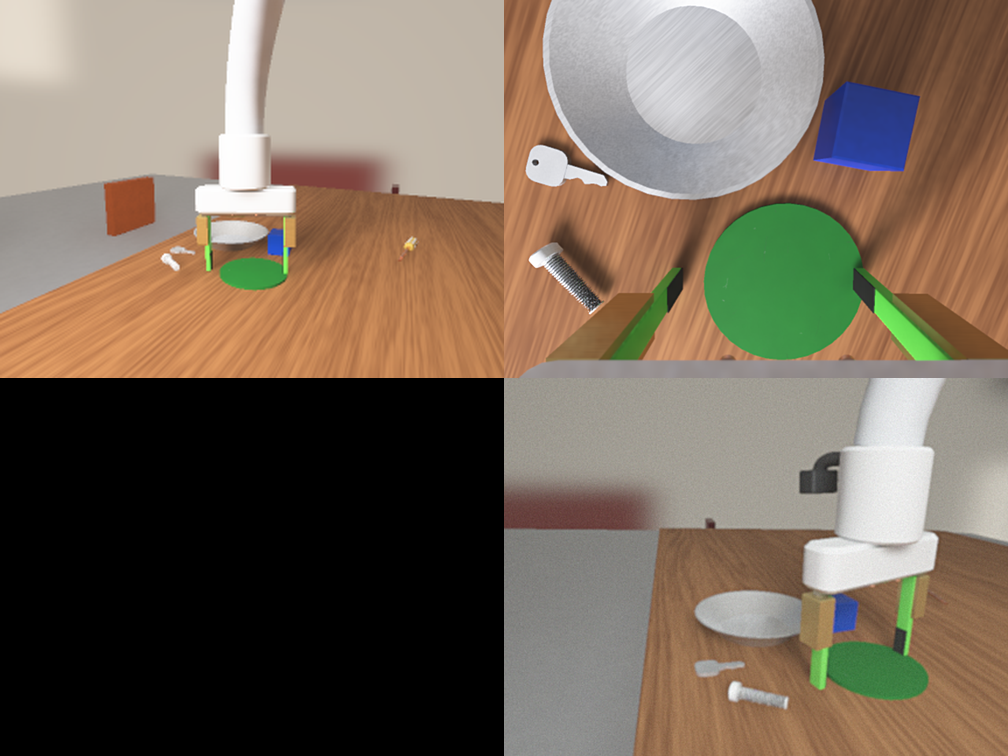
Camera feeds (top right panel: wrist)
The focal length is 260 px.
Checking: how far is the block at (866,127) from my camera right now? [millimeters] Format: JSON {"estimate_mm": 126}
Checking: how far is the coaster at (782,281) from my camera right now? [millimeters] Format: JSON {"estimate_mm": 165}
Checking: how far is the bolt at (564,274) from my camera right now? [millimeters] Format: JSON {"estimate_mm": 153}
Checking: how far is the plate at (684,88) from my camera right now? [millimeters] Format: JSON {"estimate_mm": 154}
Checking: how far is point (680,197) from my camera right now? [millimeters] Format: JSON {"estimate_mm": 138}
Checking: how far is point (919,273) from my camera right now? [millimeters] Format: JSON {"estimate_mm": 173}
